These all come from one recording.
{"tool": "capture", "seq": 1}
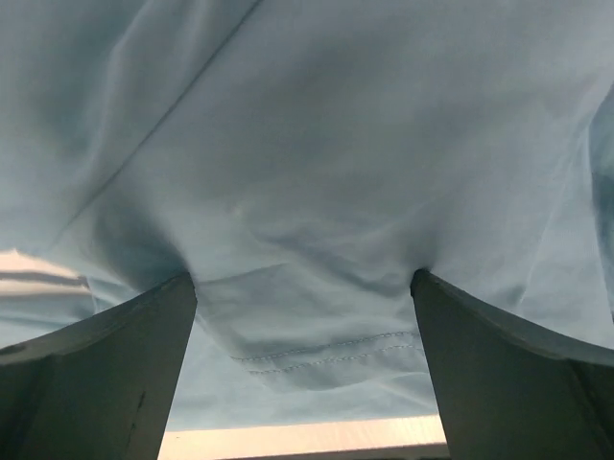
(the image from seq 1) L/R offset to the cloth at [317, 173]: Right: 0.4 centimetres
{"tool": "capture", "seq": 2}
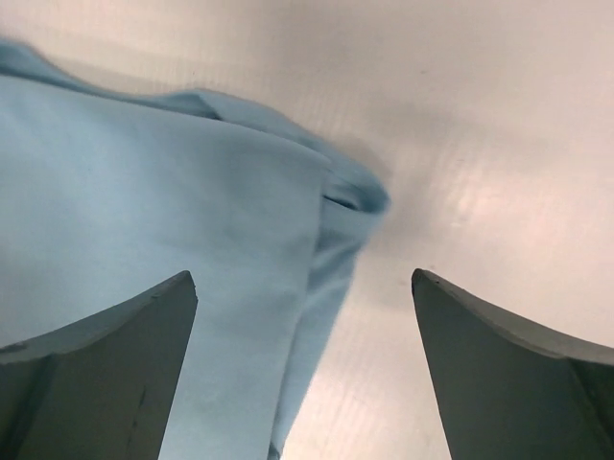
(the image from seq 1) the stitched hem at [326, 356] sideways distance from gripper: Right: 1.0 centimetres
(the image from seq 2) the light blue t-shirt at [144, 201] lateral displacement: Left: 8.7 centimetres
